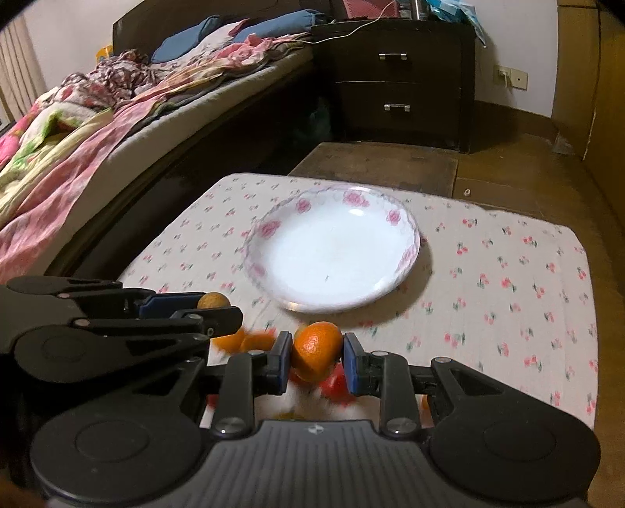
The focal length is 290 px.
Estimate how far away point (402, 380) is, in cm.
7.8
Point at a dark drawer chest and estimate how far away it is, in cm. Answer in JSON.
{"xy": [400, 80], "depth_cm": 82.3}
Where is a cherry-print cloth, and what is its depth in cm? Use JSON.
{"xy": [495, 293], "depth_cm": 25.5}
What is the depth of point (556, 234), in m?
0.277
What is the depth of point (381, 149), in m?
0.512
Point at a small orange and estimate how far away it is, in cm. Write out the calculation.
Pixel: (317, 344)
Endpoints: (302, 378), (327, 322)
Span in the image = sqrt((327 - 302)^2 + (378 - 322)^2) = 61 px
Real span ≈ 3.0 cm
Distance from the camera = focal length * real span / span in the image = 290 * 3.0 / 61 = 14.3 cm
